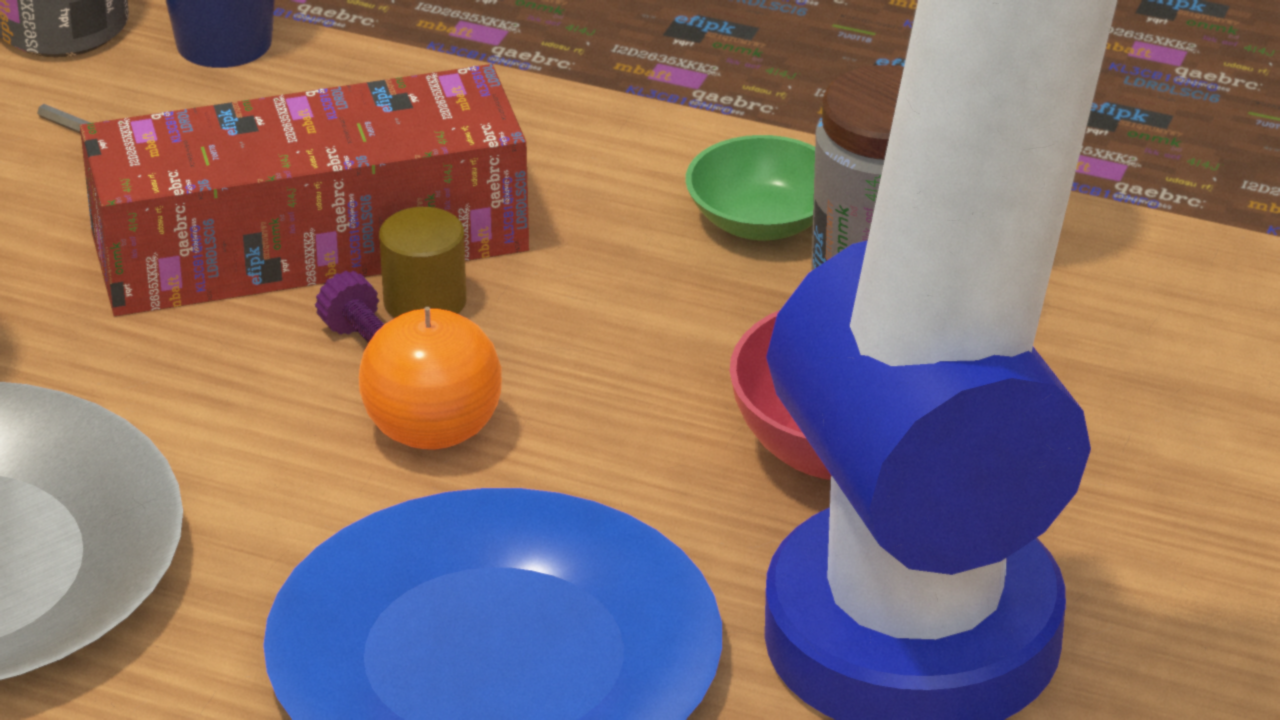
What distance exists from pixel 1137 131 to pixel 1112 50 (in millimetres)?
143

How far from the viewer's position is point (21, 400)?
1.734m

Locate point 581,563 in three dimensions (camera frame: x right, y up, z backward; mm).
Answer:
(-26, -90, -1659)

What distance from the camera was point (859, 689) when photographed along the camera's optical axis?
1.567m

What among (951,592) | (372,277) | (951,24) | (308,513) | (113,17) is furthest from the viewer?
(113,17)

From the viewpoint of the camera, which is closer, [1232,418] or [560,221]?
[1232,418]

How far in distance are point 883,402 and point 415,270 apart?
1.190 ft

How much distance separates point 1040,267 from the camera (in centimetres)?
148.3

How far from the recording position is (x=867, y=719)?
1575mm

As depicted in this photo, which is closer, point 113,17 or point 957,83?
point 957,83

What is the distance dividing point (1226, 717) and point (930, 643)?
0.131m

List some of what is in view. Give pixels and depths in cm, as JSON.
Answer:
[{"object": "bowl", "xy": [755, 185], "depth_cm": 189.4}, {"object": "plate", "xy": [494, 615], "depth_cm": 163.7}]

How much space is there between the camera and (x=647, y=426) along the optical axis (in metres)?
1.748

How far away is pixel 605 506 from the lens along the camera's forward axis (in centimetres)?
167.9

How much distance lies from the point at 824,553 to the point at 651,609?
79 mm

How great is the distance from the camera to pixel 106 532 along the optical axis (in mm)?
1676

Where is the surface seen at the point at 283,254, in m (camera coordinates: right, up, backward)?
(-0.173, 0.051, -1.820)

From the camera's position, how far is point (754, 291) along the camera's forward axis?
1832mm
